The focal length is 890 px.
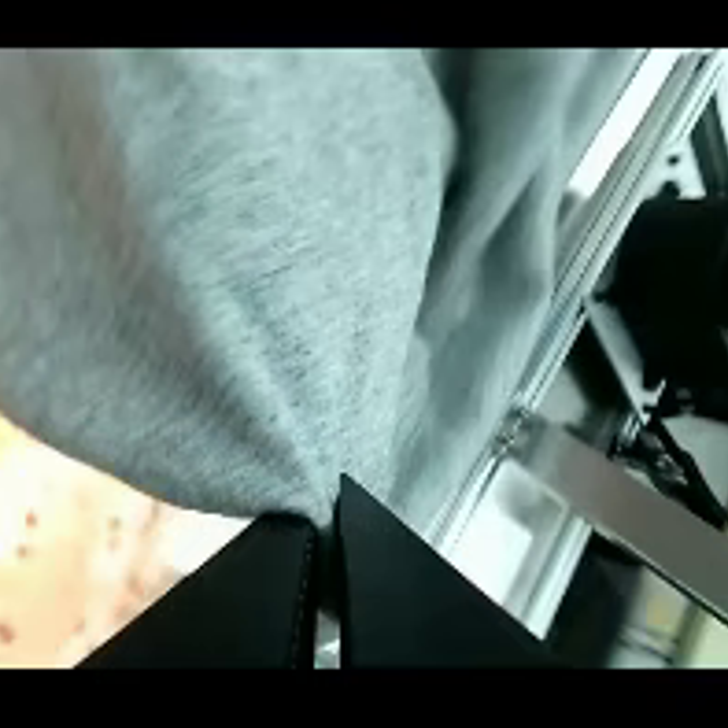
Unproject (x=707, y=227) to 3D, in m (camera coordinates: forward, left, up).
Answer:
(0.586, -0.222, 0.089)

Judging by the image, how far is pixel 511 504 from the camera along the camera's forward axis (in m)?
0.600

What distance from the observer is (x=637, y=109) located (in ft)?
2.137

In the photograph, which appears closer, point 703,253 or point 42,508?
point 42,508

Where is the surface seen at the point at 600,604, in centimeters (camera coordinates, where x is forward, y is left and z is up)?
(69.4, -18.3, -18.6)

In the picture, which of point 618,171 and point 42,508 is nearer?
point 42,508

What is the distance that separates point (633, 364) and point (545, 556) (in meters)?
0.155

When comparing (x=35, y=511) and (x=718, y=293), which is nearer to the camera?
(x=35, y=511)

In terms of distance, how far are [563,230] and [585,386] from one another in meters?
0.115

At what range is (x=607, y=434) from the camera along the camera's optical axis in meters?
0.678

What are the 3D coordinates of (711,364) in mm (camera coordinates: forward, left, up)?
(626, -240, 0)

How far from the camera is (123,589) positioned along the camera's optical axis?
0.403 meters

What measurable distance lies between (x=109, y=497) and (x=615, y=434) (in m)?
0.419

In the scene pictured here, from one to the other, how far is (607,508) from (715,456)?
326 millimetres

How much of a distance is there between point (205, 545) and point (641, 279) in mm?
355

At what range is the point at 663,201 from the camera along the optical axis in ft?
2.056

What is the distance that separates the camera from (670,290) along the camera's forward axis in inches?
23.68

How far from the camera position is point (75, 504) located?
377 mm

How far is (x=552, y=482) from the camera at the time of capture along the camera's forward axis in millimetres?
520

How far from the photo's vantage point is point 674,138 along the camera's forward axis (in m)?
0.653

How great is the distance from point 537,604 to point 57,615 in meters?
0.364
